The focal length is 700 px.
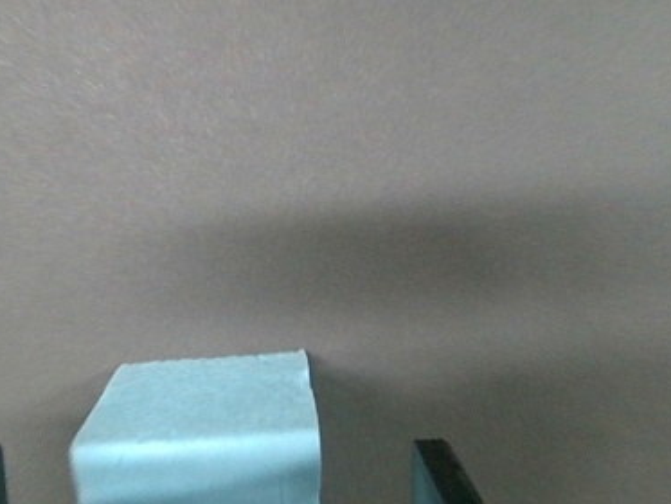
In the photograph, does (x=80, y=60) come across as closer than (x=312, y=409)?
No

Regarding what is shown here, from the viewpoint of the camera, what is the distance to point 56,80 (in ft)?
0.629

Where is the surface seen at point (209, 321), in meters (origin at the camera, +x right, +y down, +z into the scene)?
(-0.038, 0.020, 0.205)

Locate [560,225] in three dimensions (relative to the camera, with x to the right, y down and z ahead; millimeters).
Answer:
(65, -8, 211)

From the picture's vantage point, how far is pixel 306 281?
8.12 inches

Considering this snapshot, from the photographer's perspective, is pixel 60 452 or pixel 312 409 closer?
pixel 312 409

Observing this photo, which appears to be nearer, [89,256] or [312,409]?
[312,409]

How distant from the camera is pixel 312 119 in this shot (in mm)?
200

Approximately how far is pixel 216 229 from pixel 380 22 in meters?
0.075

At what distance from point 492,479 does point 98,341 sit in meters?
0.126

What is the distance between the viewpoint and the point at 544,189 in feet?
0.684

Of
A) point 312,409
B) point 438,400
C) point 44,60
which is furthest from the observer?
point 438,400

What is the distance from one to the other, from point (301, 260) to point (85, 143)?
0.235ft

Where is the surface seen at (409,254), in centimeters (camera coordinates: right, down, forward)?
(2.1, 0.1, 20.8)

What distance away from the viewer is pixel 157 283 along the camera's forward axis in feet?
0.664

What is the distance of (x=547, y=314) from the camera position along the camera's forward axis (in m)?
0.214

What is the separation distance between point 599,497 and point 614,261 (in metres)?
0.072

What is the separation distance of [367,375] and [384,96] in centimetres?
8.2

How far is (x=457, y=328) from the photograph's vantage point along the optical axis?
21.2 cm

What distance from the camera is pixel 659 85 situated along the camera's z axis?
20.7 centimetres

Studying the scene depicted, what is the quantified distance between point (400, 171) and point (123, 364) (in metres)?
0.100

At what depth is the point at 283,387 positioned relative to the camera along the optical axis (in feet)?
0.597

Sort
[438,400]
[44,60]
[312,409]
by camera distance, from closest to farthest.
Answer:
[312,409]
[44,60]
[438,400]
